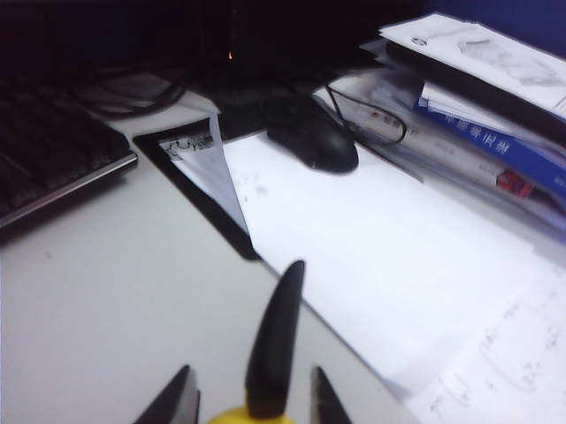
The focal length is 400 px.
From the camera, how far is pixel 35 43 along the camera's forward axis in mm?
416

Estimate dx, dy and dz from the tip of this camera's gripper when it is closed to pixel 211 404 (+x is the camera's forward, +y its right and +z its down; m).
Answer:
(0.120, -0.033, 0.064)

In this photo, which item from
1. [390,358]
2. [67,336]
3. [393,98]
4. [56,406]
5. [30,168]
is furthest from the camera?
[393,98]

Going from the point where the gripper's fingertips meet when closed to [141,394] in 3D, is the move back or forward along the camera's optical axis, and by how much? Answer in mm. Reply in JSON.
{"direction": "forward", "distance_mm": 117}

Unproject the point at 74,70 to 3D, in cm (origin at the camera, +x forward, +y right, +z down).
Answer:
(45.9, -24.6, -16.3)

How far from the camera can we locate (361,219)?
372mm

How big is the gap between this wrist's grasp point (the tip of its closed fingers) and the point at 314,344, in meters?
0.171

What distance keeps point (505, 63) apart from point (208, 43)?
35.1cm

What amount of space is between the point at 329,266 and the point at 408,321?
2.74 inches

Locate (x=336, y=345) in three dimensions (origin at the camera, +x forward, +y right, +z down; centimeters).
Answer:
(26.0, 3.0, 8.6)

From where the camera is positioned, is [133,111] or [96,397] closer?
[96,397]

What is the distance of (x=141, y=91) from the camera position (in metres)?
0.486

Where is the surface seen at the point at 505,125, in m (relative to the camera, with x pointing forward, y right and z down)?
(0.408, 0.217, -0.088)

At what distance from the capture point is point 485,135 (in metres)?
0.424

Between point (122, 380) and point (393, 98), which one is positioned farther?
point (393, 98)

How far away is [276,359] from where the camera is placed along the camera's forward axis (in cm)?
7.5

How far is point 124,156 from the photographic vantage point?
0.322 m

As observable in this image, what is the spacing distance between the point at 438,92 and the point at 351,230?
20.1 centimetres

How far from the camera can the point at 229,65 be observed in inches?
19.46

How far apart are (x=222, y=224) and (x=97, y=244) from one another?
0.092 m

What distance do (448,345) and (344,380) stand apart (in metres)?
0.085

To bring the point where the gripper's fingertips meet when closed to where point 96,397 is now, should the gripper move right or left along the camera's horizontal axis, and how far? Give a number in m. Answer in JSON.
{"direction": "left", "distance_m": 0.090}

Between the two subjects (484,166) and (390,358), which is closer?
(390,358)

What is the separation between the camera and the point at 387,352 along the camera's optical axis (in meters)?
0.262

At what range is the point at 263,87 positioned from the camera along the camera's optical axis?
1.760 feet

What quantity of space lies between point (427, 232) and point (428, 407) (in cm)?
17.5

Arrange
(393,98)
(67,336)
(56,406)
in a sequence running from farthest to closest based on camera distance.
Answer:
(393,98)
(67,336)
(56,406)
